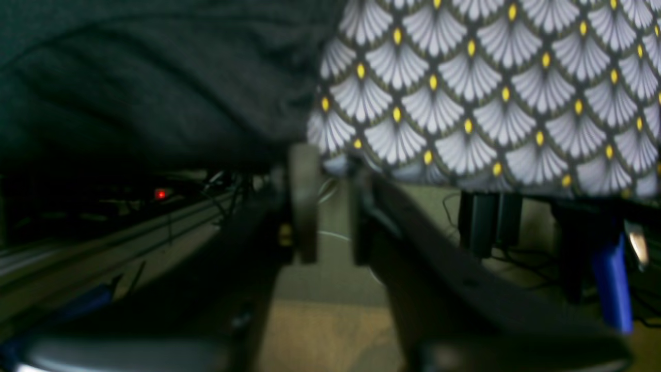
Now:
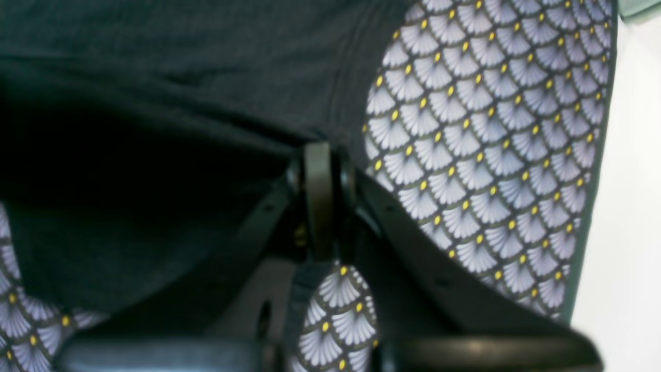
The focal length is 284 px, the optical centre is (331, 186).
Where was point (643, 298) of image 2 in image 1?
out of view
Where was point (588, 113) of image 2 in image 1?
out of view
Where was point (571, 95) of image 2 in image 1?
out of view
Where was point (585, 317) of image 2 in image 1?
out of view
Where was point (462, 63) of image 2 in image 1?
out of view
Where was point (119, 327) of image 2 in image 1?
on the gripper
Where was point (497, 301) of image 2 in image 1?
on the gripper
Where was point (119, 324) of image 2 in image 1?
on the gripper
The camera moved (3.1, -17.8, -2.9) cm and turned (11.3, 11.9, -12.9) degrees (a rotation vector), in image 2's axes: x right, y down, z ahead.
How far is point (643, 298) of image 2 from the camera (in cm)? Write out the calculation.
Match in image 1: out of view, so can't triangulate
Depth by eye: about 25.6 cm
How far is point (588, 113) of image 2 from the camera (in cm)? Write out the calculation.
Match in image 1: out of view, so can't triangulate
Depth by eye: about 24.8 cm
